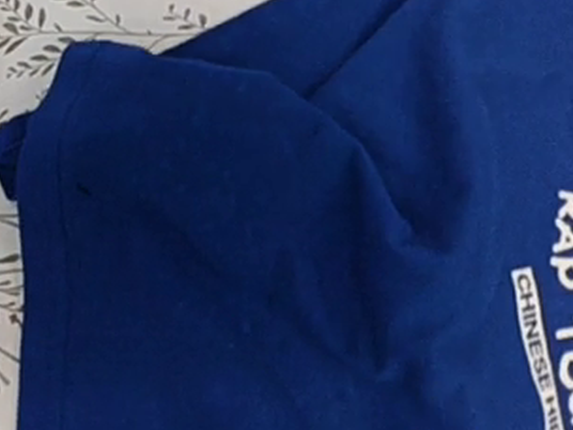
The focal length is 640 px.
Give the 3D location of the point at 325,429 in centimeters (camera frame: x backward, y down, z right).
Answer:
(-22.1, 7.6, 1.5)

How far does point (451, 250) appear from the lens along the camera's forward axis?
21.7 cm

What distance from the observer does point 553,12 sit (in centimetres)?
26.1

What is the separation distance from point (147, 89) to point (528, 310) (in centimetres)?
16.7

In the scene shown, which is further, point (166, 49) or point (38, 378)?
point (166, 49)

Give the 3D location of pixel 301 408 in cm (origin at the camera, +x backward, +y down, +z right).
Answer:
(-22.2, 6.9, 0.6)

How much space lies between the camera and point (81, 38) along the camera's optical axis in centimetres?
25.4

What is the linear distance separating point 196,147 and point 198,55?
0.145 feet

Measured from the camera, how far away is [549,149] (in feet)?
0.811

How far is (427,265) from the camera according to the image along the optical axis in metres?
0.215

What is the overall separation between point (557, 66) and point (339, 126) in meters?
0.105

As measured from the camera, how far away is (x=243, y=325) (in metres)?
0.228

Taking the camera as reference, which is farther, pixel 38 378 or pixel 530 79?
pixel 530 79

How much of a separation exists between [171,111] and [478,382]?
0.494 ft

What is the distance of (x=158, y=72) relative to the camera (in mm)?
229

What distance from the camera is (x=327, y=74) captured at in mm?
251

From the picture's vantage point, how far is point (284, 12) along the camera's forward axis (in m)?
0.257

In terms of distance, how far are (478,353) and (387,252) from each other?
0.055 m

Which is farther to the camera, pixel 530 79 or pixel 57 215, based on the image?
pixel 530 79

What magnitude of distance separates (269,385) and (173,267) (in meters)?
0.055

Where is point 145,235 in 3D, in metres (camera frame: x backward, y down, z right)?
(-0.232, 0.008, -0.052)
